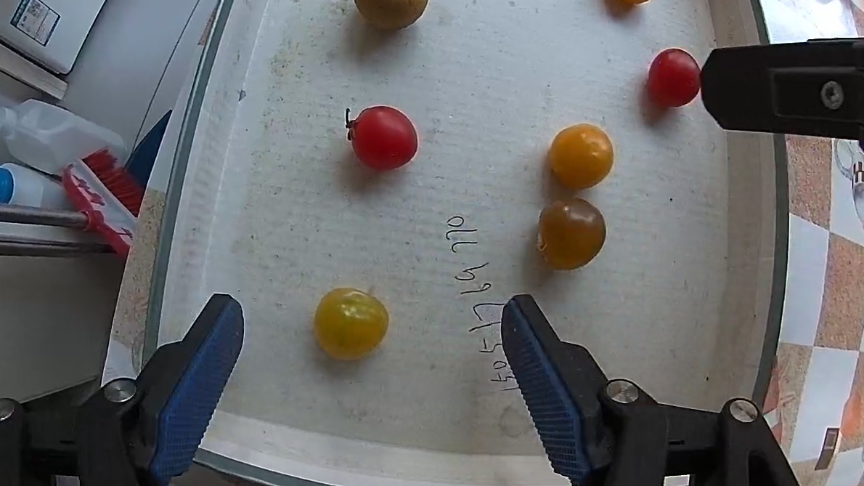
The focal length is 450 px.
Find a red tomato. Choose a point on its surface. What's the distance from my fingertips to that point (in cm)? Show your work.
Where the fingertips would meet: at (371, 300), depth ≈ 13.1 cm
Red tomato: at (381, 134), depth ≈ 13.6 cm
Ahead = object depth − fingertip depth = 13.6 − 13.1 = 0.5 cm
Right of the fingertips ≈ 0.3 cm
Down from the fingertips ≈ -5.0 cm
Total distance = √(ahead² + right² + down²) = √(0.5² + 0.3² + (-5.0)²) = 5.0 cm
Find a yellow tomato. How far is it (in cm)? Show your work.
Pixel: (349, 317)
Opposite edges: (315, 313), (383, 336)
Apparent size = √((383 − 315)² + (336 − 313)²) = 72 px
Actual size ≈ 2.1 cm
Distance = focal length × actual size ÷ apparent size = 450 × 2.1 ÷ 72 = 13.1 cm
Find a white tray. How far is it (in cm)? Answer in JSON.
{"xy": [518, 49], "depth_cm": 15.6}
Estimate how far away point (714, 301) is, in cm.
13.8
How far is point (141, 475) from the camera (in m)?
0.056
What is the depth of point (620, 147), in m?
0.149
